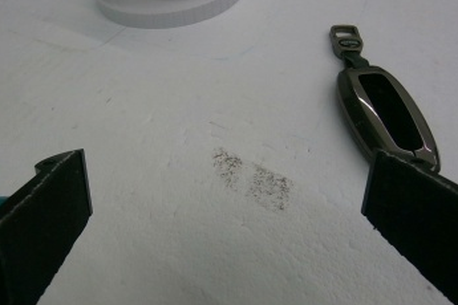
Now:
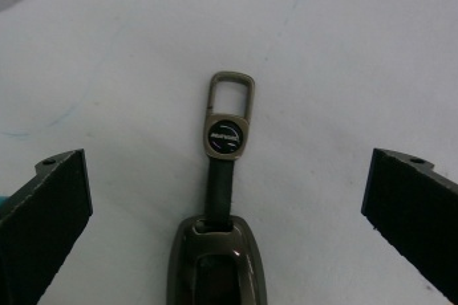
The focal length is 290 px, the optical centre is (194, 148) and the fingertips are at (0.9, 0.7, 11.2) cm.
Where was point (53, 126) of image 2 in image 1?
[243, 55]
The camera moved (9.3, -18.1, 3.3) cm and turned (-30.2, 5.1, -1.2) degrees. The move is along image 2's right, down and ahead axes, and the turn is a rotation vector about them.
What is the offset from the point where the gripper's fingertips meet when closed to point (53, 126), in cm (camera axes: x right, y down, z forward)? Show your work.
Same point in image 1: (243, 55)
Lens distortion: small
Corrected for the turn = (243, 55) rotated by (30.2, -5.1, 1.2) degrees = (236, -169)
Parallax in y = -169 - 126 = -295 px
Pixels from centre = -169 - 148 = -317 px
Depth = (focal length * move down - pixels from centre * move ahead) / parallax = (290 * (-18.1) - (-317) * 3.3) / (-295) = (-5249 - (-1046.1)) / (-295) = -4202.9 / (-295) = 14.2 cm
Right of the camera = (x - centre x) * depth / focal length = (53 - 194) * 14.2 / 290 = -6.9 cm
Down from the camera = (y - centre y) * depth / focal length = (126 - 148) * 14.2 / 290 = -1.1 cm
From the fingertips = (right, down, depth) - fingertips = (-6.9, -1.1, 14.2) - (0.9, 0.7, 11.2) = (-7.8, -1.8, 3.0) cm
Is that point where the fingertips would close? no
